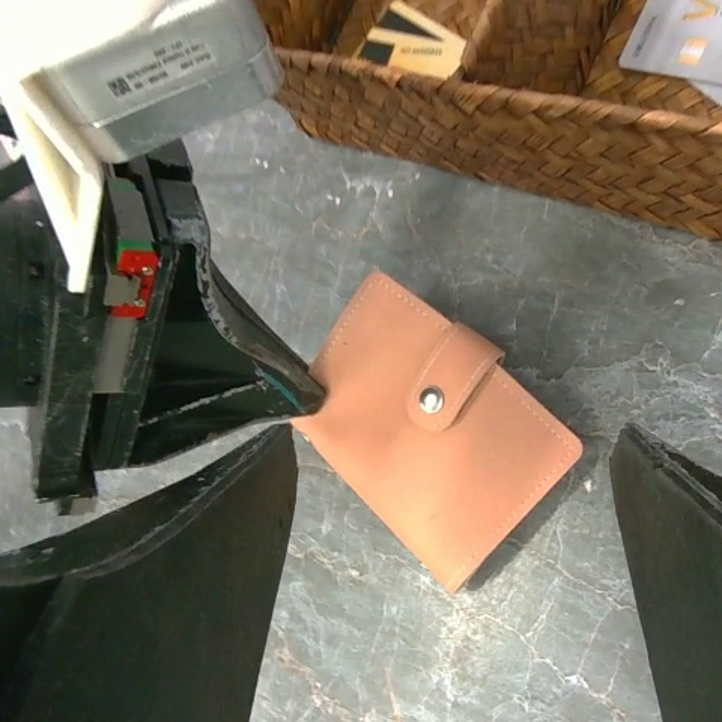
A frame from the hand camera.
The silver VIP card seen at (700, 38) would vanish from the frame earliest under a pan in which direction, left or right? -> Left
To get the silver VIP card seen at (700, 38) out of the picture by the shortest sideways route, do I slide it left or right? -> Right
